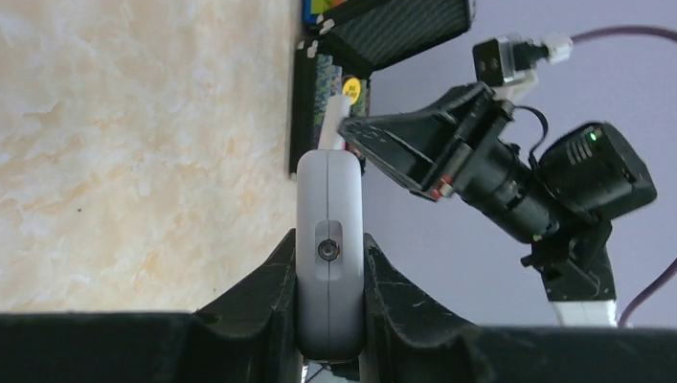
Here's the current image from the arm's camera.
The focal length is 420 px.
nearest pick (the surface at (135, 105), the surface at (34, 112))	the surface at (34, 112)
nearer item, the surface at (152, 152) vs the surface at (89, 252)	the surface at (89, 252)
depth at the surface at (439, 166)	33 centimeters
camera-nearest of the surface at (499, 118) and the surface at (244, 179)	the surface at (499, 118)
